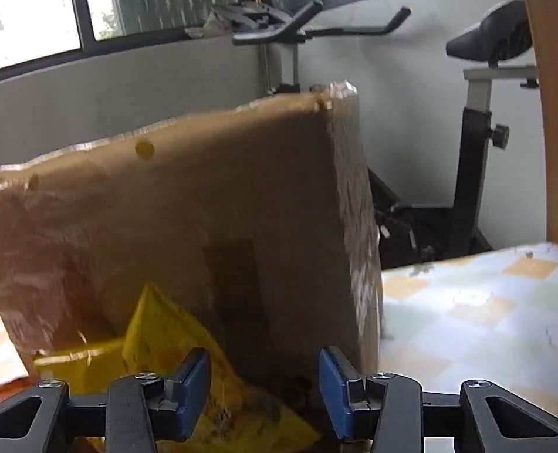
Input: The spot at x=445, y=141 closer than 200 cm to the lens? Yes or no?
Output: yes
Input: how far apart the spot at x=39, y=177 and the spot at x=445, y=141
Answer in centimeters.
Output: Close to 117.8 cm.
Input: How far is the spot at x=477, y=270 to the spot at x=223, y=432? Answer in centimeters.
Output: The distance is about 37.3 cm.
